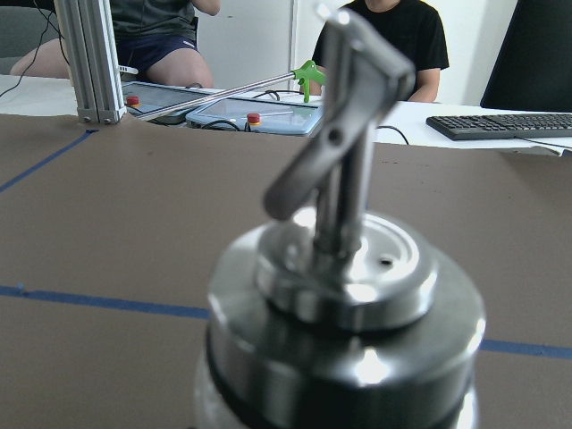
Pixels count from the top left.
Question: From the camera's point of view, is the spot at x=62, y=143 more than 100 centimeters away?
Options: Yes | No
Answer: No

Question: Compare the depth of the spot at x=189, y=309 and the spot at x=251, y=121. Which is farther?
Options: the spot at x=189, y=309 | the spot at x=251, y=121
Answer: the spot at x=251, y=121

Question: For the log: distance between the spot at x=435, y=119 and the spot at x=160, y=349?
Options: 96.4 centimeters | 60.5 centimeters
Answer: 96.4 centimeters

